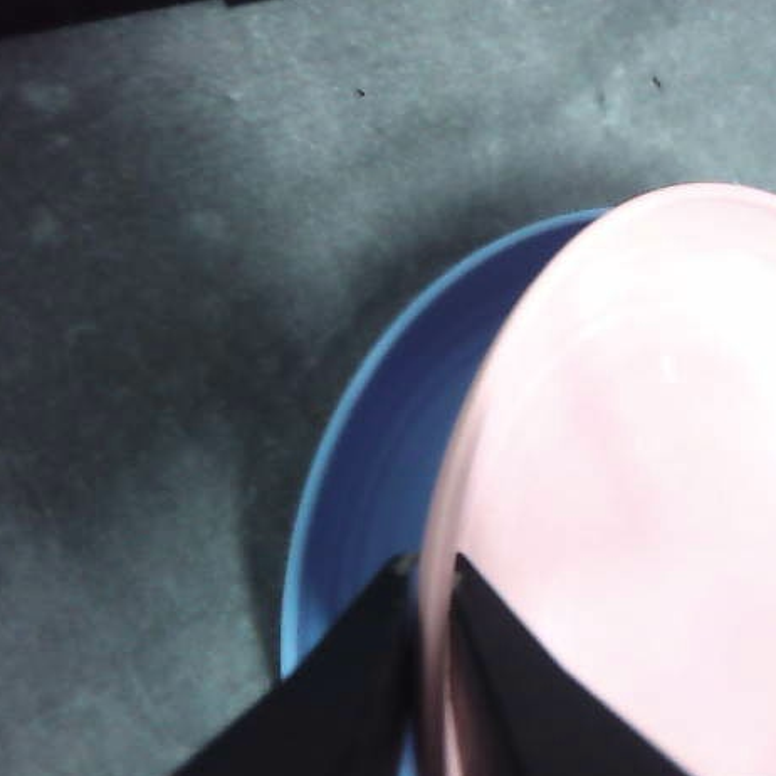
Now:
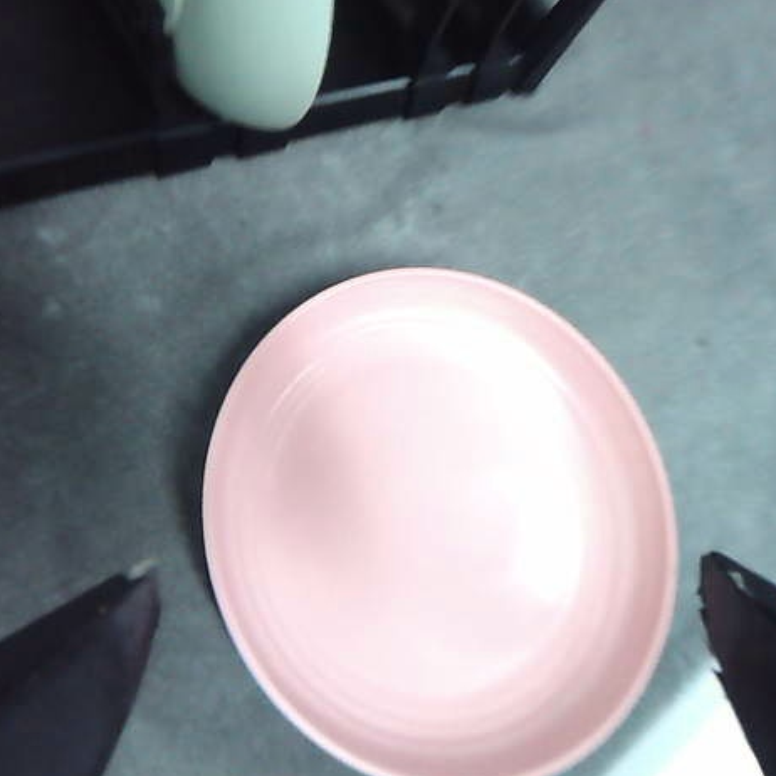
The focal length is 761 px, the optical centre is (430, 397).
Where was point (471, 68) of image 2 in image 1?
out of view
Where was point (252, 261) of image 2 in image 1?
[372, 159]
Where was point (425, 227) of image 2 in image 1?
[639, 115]
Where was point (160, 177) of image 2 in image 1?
[231, 4]
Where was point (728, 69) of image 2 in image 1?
out of view
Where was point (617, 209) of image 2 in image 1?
out of view
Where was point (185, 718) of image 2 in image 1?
out of view
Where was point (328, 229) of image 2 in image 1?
[492, 110]
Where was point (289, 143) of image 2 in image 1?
out of view
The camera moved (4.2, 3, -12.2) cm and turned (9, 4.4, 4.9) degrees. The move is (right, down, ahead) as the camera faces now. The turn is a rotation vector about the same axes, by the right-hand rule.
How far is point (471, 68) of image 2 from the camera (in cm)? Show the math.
In image 1: out of view, so can't triangulate
Depth ≈ 38.9 cm
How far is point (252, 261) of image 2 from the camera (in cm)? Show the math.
In image 1: (372, 159)
Lens distortion: small
With the camera's turn undone = (372, 159) rotated by (-9, -4.4, -4.9) degrees = (301, 291)
Shift in x = 301 - 252 = 49 px
Pixels from centre = 301 - 430 = -129 px
Depth = (focal length × move right - pixels from centre × move ahead) / shift = (761 × 4.2 - (-129) × (-12.2)) / 49 = (3196.2 - 1573.8) / 49 = 1622.4 / 49 = 33.1 cm
